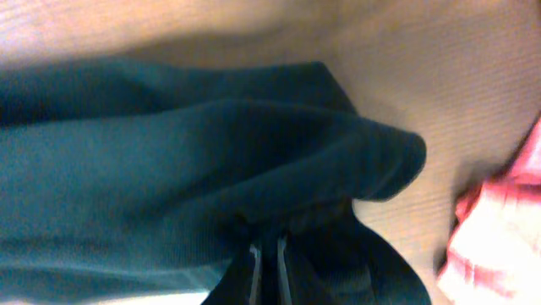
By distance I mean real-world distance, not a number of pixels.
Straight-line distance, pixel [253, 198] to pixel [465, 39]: 17.0 cm.
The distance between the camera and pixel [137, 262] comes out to 14.2 cm.
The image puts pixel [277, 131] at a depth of 13.9 cm.
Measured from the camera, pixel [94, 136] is 14.6 cm away.
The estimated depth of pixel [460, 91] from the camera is 17.9 cm.
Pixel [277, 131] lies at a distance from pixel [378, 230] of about 11.5 cm.
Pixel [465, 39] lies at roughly 17.4 cm from the camera.
